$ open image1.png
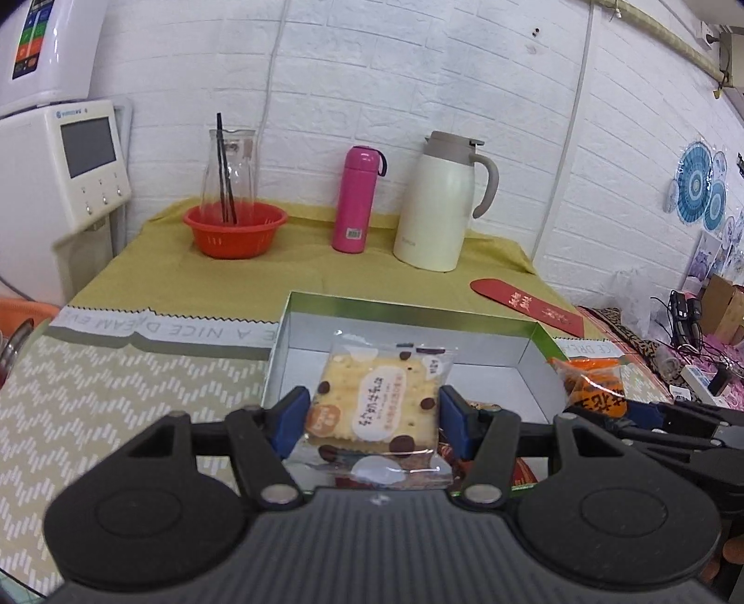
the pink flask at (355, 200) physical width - 0.06 metres
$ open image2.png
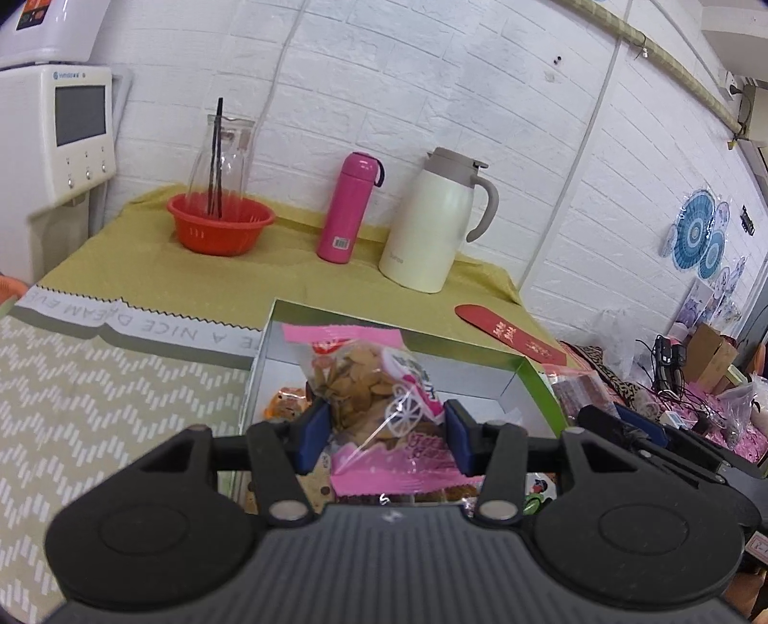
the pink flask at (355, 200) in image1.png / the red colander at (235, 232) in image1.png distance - 0.23 metres
